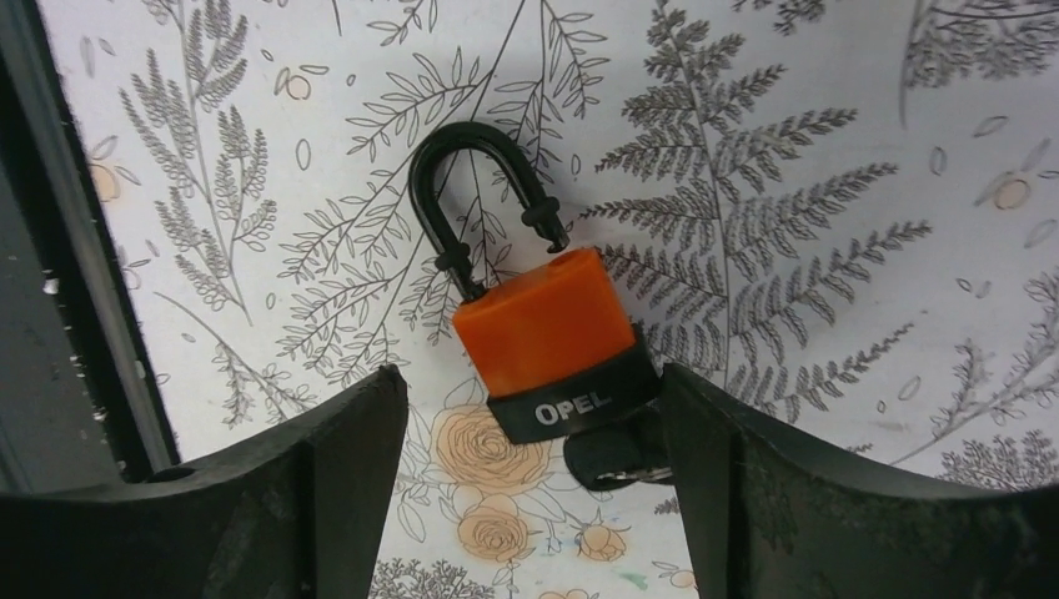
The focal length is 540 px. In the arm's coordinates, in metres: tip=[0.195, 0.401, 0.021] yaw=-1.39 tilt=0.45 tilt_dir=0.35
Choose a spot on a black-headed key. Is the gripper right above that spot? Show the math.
Black-headed key: at (612, 456)
Spot straight below the gripper: (531, 371)
Error right in the picture ~ 0.024 m
Error up in the picture ~ -0.025 m
Picture right, in the arm's axes = (cos(yaw), sin(yaw)) = (cos(-1.39), sin(-1.39)) = (0.180, -0.984)
Picture up, in the arm's axes = (-sin(yaw), cos(yaw)) = (0.984, 0.180)
Move = error right * picture right + error up * picture up = 0.024 * (0.180, -0.984) + (-0.025) * (0.984, 0.180) = (-0.020, -0.028) m
New position = tip + move = (0.195, 0.401) + (-0.020, -0.028) = (0.175, 0.373) m
Distance to move = sqrt((-0.020)**2 + (-0.028)**2) = 0.034 m
Lined up (within 0.02 m)? 0.034 >= 0.02, so no
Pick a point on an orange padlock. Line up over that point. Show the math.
Orange padlock: at (551, 330)
Spot straight below the gripper: (531, 371)
Error right in the picture ~ 0.006 m
Error up in the picture ~ 0.017 m
Picture right, in the arm's axes = (cos(yaw), sin(yaw)) = (cos(-1.39), sin(-1.39)) = (0.180, -0.984)
Picture up, in the arm's axes = (-sin(yaw), cos(yaw)) = (0.984, 0.180)
Move = error right * picture right + error up * picture up = 0.006 * (0.180, -0.984) + 0.017 * (0.984, 0.180) = (0.018, -0.003) m
New position = tip + move = (0.195, 0.401) + (0.018, -0.003) = (0.213, 0.398) m
Distance to move = sqrt(0.018**2 + (-0.003)**2) = 0.018 m
Lined up before moving (within 0.02 m)? 0.018 < 0.02, so yes
